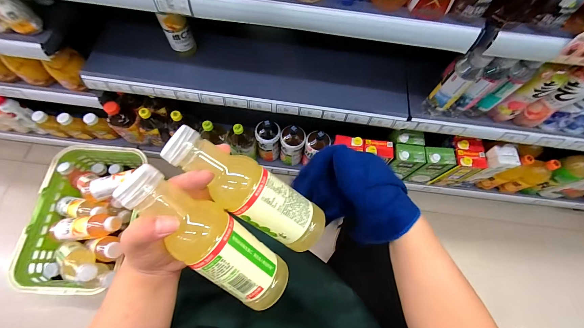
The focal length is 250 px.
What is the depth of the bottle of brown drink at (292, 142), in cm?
87.5
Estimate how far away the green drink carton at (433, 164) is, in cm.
88.5
